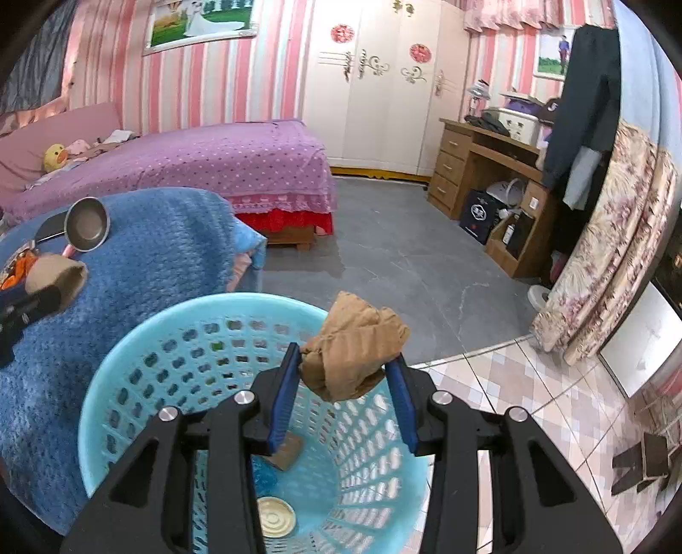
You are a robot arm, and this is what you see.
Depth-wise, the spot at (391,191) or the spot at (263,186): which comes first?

spot at (263,186)

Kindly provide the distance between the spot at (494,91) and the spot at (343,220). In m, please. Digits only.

1.86

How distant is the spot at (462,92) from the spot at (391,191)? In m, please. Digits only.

1.42

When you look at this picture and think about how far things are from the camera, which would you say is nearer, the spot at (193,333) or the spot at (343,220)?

spot at (193,333)

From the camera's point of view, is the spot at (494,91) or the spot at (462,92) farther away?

spot at (462,92)

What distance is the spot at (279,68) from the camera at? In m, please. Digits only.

2.02

